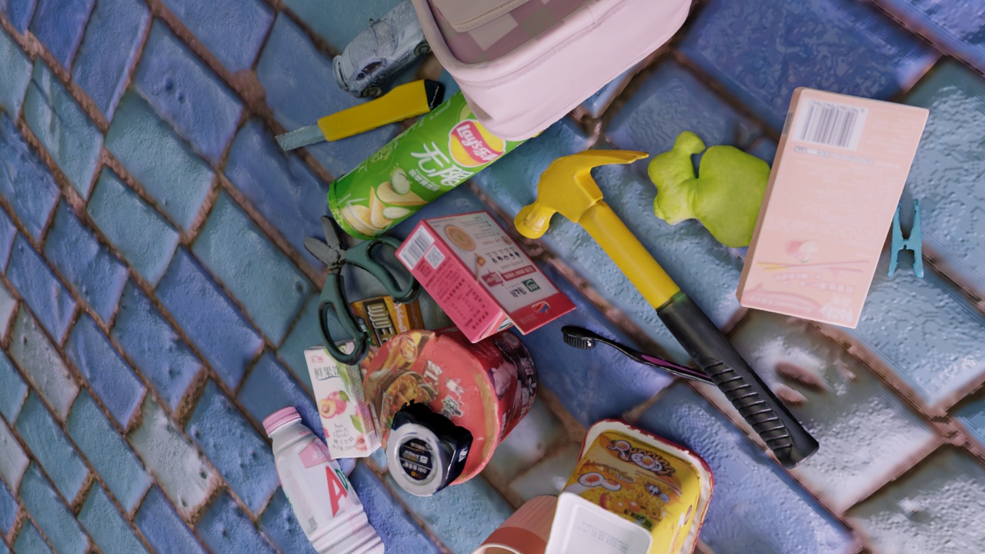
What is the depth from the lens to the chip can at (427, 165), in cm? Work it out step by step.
Edges: (335, 220), (480, 123)
Actual span across the view ≈ 15.9 cm
Apparent span = √((480 − 335)² + (220 − 123)²) = 174 px
Focal length ≈ 710 px
Depth = focal length × actual span ÷ apparent span = 710 × 15.9 ÷ 174 = 64.9 cm
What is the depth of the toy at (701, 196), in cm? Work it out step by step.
Edges: (648, 164), (760, 207)
Actual span across the view ≈ 9.2 cm
Apparent span = √((760 − 648)² + (207 − 164)²) = 120 px
Depth = focal length × actual span ÷ apparent span = 710 × 9.2 ÷ 120 = 54.4 cm
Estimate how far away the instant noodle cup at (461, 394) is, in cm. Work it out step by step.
Edges: (363, 391), (536, 391)
Actual span across the view ≈ 15.8 cm
Apparent span = 536 − 363 = 173 px
Depth = focal length × actual span ÷ apparent span = 710 × 15.8 ÷ 173 = 64.8 cm
